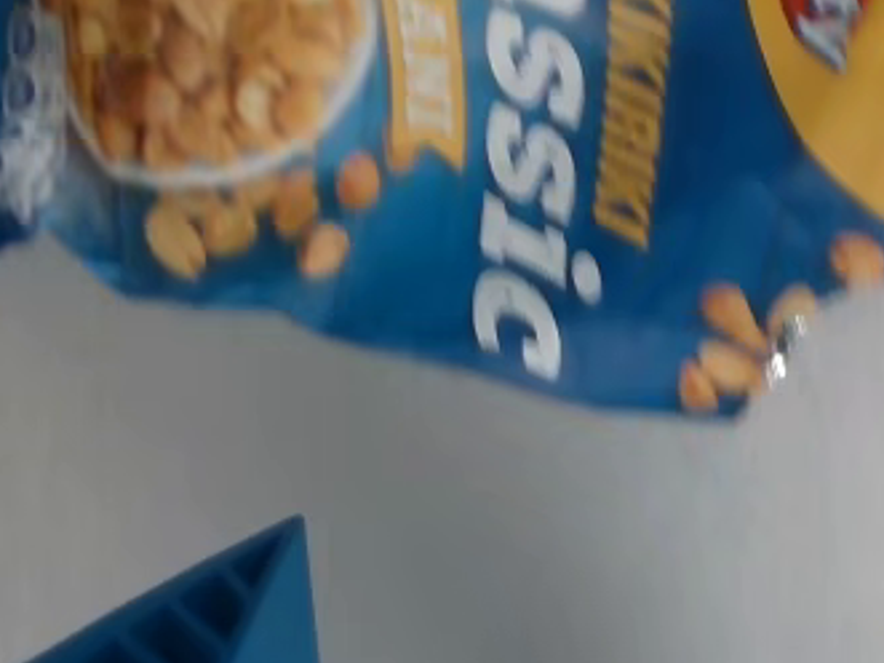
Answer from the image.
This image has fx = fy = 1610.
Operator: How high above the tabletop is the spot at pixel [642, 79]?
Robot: 0.020 metres.
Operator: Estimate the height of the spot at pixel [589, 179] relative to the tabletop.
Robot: 0.020 metres.
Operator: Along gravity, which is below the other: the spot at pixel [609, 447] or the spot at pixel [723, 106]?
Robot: The spot at pixel [609, 447].
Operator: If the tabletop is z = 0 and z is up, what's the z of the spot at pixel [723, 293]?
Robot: 0.031 metres.
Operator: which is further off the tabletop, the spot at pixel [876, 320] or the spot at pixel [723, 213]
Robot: The spot at pixel [723, 213].
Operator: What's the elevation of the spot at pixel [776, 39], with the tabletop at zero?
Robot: 0.028 metres.
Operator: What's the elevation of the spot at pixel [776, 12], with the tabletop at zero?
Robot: 0.027 metres.
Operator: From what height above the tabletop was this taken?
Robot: 0.344 metres.
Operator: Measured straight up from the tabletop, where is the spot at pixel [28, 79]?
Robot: 0.039 metres.
